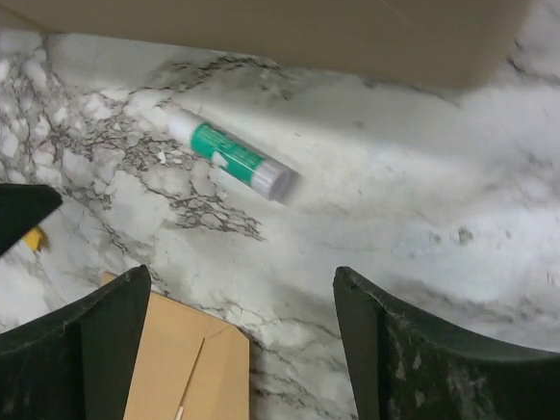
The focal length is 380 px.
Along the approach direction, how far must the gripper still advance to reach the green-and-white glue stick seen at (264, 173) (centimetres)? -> About 7.1 centimetres.
